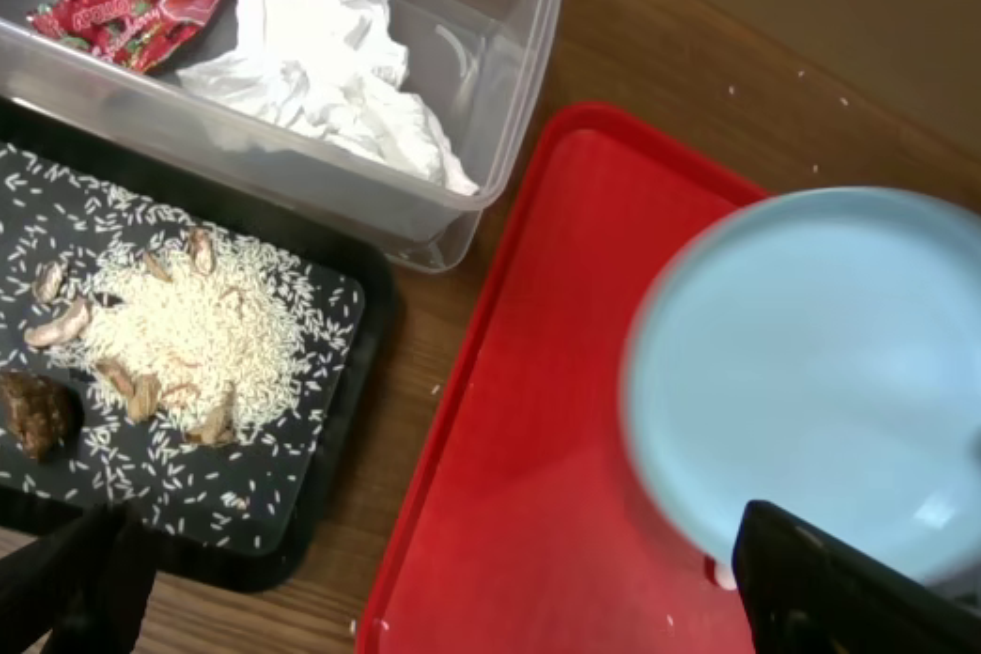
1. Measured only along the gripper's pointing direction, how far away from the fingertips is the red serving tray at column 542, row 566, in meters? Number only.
0.193
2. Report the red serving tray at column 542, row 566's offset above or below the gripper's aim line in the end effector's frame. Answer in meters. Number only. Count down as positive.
0.225
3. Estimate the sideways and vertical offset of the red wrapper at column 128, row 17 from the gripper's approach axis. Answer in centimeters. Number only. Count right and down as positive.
-18.4, -7.4
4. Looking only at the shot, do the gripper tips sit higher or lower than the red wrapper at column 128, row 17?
lower
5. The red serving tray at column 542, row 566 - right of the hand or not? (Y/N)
Y
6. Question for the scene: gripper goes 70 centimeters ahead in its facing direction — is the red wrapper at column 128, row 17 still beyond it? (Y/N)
N
